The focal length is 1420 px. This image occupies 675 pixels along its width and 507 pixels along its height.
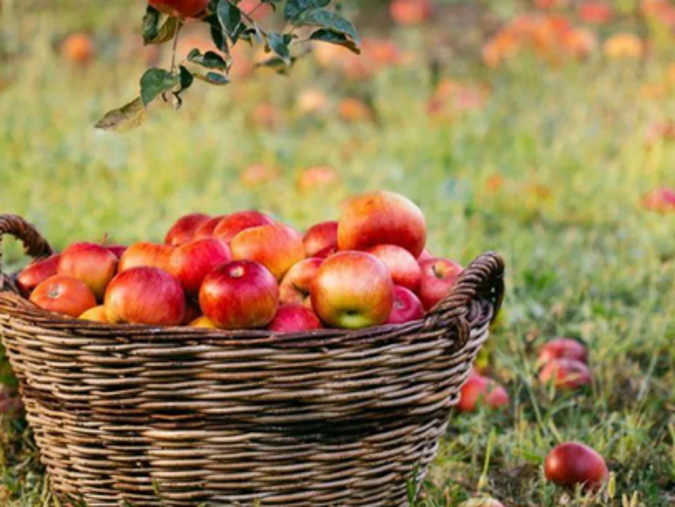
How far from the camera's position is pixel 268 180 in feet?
14.6

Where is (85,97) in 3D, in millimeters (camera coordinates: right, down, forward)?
(-936, -580, 5258)

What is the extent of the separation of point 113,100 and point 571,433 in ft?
9.37

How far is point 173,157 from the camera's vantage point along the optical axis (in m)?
4.59

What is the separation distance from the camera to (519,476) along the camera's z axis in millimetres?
2757

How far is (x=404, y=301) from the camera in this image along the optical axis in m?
2.35

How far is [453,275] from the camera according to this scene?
253 centimetres

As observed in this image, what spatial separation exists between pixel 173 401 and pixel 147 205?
2.06 meters

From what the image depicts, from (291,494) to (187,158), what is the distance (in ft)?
8.02

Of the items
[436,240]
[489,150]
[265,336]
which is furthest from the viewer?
[489,150]

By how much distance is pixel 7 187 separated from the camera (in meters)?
4.40

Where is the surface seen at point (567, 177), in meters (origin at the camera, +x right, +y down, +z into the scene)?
(0.72, -0.24, 4.45)

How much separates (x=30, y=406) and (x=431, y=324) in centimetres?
71

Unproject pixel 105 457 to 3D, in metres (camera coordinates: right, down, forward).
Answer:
(-0.37, 0.33, 2.30)

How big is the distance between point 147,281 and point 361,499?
502 millimetres

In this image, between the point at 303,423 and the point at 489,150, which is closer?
the point at 303,423

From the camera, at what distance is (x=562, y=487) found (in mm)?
2681

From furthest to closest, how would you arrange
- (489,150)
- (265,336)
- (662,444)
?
(489,150), (662,444), (265,336)

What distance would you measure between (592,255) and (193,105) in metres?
1.94

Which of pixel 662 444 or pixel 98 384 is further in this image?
pixel 662 444

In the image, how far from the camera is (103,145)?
474 centimetres

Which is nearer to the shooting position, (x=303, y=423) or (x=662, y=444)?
(x=303, y=423)

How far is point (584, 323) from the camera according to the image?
3424 millimetres
